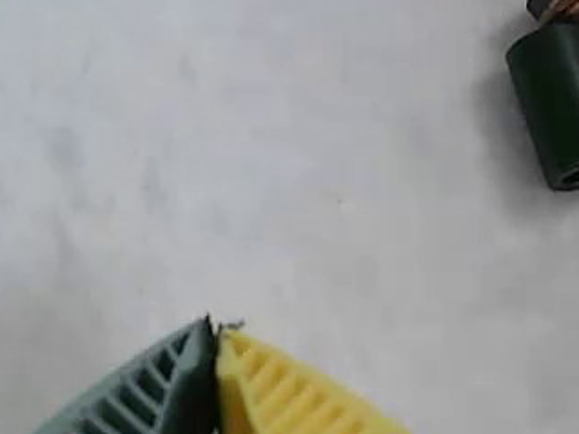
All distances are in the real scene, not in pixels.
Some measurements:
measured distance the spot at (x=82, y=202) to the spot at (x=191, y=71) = 41 mm
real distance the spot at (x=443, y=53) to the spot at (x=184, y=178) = 71 mm
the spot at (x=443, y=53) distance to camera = 200 mm
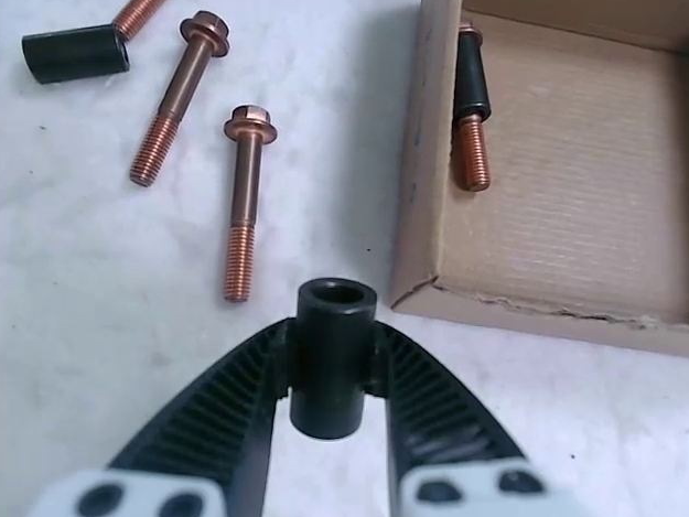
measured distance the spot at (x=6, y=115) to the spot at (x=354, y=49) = 144 mm
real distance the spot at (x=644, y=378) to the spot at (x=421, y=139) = 127 mm
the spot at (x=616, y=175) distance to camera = 216 mm
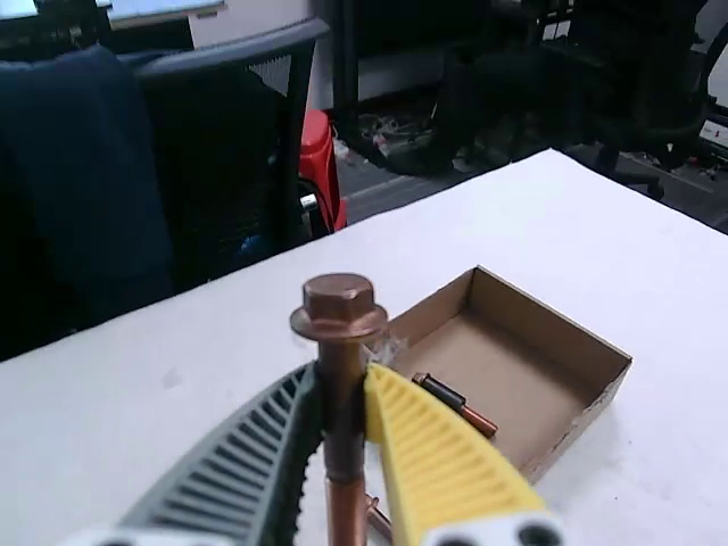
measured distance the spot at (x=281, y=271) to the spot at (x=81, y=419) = 226 mm
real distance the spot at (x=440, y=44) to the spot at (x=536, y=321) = 2433 mm
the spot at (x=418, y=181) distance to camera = 2193 mm
